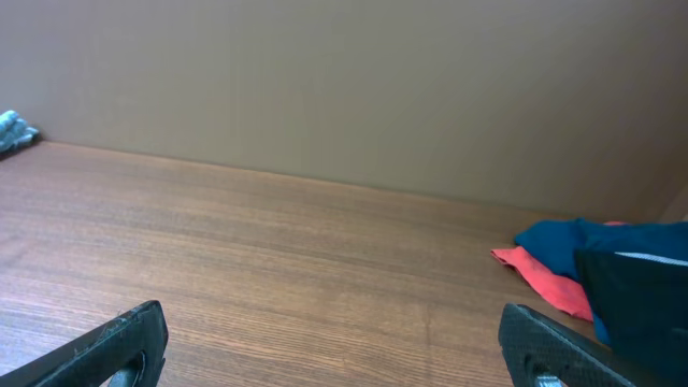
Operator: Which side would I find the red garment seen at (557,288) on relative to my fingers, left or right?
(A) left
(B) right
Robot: B
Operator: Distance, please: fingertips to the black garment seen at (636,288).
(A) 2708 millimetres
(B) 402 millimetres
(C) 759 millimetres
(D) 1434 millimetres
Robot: B
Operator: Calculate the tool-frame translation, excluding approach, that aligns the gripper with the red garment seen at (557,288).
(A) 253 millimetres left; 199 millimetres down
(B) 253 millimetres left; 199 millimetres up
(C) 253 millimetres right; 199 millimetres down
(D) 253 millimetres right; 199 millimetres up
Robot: C
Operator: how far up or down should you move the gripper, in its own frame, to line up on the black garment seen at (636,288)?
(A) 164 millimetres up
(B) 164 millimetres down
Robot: B
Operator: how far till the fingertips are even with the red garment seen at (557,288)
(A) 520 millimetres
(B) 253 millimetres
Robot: B
